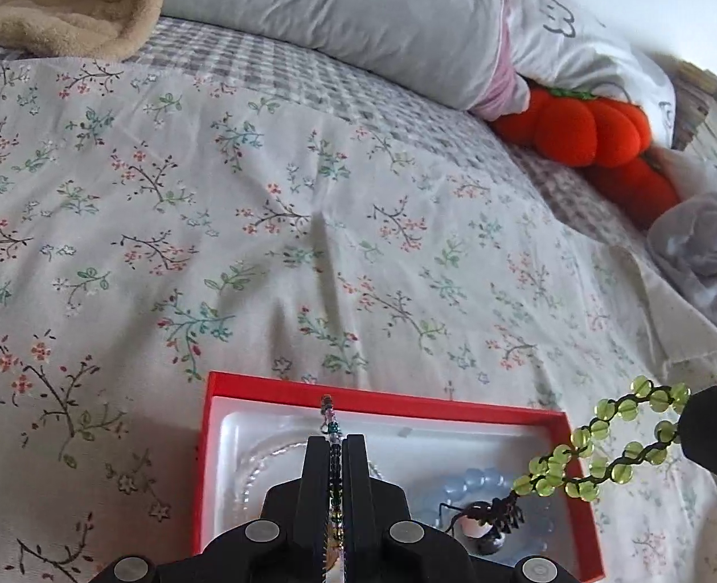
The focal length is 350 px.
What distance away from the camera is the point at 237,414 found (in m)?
0.151

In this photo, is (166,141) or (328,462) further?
(166,141)

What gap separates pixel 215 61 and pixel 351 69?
0.282m

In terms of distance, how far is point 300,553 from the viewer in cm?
6.6

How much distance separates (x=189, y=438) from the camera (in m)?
0.174

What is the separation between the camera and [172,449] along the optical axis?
16.6 cm

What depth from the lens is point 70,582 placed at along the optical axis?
0.103 meters

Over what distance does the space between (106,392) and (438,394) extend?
0.187m

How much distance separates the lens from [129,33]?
1.016 feet

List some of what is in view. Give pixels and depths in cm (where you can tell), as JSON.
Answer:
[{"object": "thin multicoloured bead strand", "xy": [334, 463]}, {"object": "rectangular red box", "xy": [380, 400], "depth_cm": 16.6}]

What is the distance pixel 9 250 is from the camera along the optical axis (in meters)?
0.190

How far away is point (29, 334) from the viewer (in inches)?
6.52

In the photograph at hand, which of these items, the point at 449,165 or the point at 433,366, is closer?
the point at 433,366

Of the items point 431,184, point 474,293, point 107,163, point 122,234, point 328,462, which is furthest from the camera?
point 431,184

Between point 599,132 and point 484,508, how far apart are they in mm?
739

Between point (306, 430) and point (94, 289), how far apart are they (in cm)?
14.8

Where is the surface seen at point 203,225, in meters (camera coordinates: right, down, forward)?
(-0.115, -0.051, 0.295)

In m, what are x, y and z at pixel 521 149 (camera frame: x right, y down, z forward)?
(0.319, -0.284, 0.740)
